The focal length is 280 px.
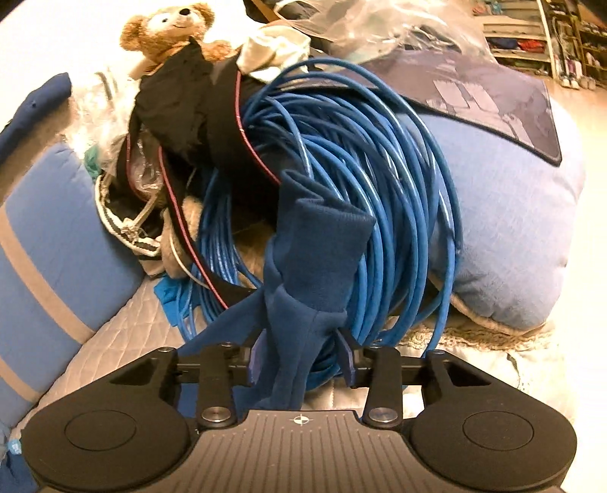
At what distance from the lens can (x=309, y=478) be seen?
0.039 metres

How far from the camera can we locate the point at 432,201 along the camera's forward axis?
15.0 cm

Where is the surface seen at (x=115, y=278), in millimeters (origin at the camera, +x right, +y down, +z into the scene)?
(-312, 23, 402)

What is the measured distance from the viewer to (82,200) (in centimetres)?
35.7

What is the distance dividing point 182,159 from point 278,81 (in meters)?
0.147

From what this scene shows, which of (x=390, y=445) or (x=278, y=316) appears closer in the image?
(x=390, y=445)

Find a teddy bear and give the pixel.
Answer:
(166, 30)

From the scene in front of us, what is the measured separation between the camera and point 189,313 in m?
0.332

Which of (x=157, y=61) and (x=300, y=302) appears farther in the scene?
(x=157, y=61)

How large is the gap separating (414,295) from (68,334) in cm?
52.8

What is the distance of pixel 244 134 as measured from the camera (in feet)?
0.697

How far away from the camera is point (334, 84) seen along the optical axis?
7.20 inches

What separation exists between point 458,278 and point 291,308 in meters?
0.103

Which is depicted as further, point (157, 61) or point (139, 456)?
point (157, 61)

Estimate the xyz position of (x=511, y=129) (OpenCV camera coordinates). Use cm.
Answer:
(14.6, -9.4, 14.2)

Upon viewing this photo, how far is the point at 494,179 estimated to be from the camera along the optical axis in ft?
0.455

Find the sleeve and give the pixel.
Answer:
[314,258]

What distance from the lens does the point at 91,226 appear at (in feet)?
1.207

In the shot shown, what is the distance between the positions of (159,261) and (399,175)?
37.2 cm
